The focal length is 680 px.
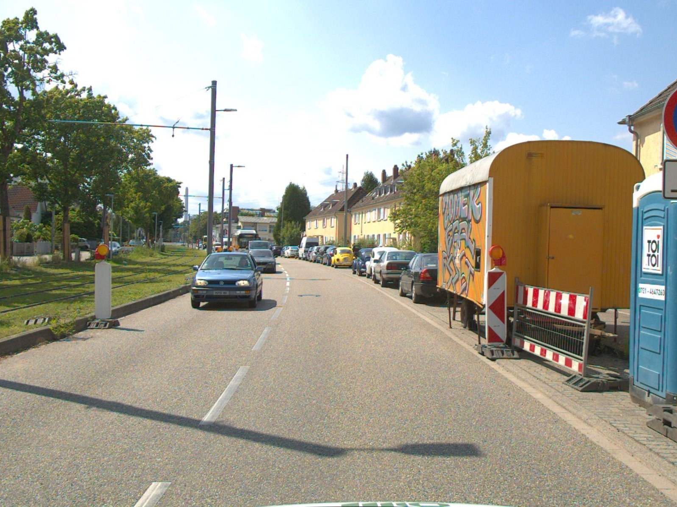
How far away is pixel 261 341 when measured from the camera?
1127 cm

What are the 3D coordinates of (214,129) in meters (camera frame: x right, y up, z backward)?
(-6.75, 6.46, -37.55)

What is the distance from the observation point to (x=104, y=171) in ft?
166

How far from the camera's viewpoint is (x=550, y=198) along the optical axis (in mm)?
10216

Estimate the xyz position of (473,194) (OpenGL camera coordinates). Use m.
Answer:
(2.14, 0.89, -10.75)

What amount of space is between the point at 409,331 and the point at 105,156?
3700 centimetres

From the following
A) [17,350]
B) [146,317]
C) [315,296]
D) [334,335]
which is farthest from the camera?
[315,296]

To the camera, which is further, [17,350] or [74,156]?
[74,156]

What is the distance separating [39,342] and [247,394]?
515cm

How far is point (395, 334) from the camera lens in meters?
12.2

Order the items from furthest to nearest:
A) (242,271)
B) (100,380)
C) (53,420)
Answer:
1. (242,271)
2. (100,380)
3. (53,420)

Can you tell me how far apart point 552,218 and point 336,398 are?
15.1 feet

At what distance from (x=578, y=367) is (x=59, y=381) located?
5969 mm

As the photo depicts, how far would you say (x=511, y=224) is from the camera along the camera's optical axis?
10.2 meters

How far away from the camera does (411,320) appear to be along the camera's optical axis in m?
14.5

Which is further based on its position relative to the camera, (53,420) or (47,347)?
(47,347)

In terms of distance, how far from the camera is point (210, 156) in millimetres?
37558

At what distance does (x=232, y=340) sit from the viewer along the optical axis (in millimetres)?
11278

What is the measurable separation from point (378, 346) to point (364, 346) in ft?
0.79

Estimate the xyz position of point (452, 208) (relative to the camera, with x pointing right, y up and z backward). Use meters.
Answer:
(2.17, 0.82, -12.95)

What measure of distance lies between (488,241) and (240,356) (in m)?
3.99

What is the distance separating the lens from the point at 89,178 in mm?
52952
